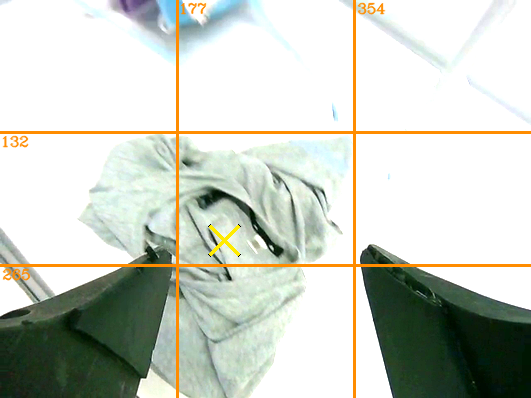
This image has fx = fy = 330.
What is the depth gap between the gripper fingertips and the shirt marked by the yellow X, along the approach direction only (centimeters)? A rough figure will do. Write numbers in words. Thirteen centimetres.
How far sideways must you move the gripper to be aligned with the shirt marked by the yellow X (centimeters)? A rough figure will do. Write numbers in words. Five centimetres to the left.
